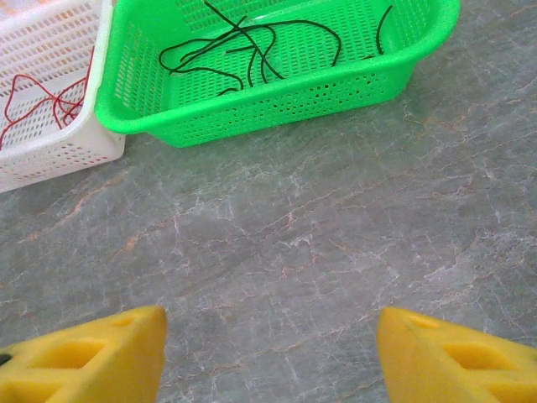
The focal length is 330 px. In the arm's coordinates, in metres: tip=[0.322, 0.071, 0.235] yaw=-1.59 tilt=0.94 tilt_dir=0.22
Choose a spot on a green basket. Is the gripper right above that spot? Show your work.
Green basket: at (179, 109)
Where the gripper would land: (350, 344)
Gap right in the picture: about -0.131 m
Gap up in the picture: about 0.206 m
Picture right, in the arm's axes = (cos(yaw), sin(yaw)) = (cos(-1.59), sin(-1.59)) = (-0.019, -1.000)
Picture up, in the arm's axes = (-sin(yaw), cos(yaw)) = (1.000, -0.019)
Move = gap right * picture right + gap up * picture up = -0.131 * (-0.019, -1.000) + 0.206 * (1.000, -0.019) = (0.208, 0.127) m
New position = tip + move = (0.322, 0.071) + (0.208, 0.127) = (0.530, 0.198) m
Length of the move = sqrt(0.208^2 + 0.127^2) = 0.244 m
Lined up (within 0.02 m)? 0.244 >= 0.02, so no
